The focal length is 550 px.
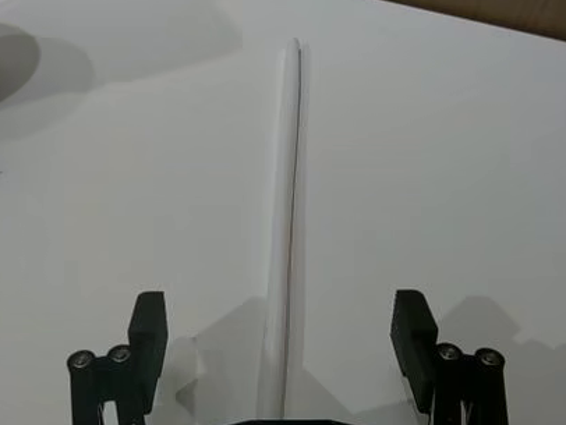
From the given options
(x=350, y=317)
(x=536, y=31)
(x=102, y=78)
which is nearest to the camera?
(x=350, y=317)

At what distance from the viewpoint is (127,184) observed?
23.8 centimetres

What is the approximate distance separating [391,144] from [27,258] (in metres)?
0.17

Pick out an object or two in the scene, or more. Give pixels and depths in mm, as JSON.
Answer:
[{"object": "straw", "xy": [285, 209], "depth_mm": 235}]

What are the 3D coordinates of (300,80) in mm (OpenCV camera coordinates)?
(9, -71, 294)

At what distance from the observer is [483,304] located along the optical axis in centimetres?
21.5

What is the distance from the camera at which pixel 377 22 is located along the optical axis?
0.34 meters

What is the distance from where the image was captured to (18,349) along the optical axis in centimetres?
18.7

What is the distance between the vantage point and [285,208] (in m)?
0.24

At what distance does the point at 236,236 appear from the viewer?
225 millimetres

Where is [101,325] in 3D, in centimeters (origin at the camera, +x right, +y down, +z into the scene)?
(-6.6, 4.1, 19.5)

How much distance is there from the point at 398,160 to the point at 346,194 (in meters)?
0.03

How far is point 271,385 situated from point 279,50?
19.5 centimetres

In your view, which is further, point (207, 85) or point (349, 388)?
point (207, 85)

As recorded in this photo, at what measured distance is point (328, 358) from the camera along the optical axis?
0.644 feet

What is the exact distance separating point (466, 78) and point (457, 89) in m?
0.01

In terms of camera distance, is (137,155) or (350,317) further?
(137,155)

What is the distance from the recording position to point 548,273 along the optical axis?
0.745ft
